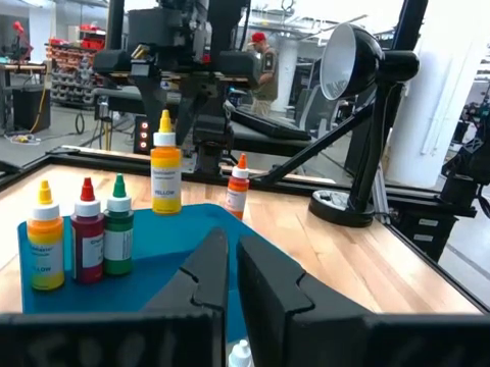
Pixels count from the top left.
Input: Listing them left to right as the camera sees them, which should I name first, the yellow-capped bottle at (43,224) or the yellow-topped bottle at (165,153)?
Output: the yellow-capped bottle
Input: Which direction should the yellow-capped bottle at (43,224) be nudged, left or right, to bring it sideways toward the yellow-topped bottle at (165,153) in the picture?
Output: right
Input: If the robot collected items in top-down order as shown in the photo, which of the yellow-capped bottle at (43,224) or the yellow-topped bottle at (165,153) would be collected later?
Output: the yellow-capped bottle
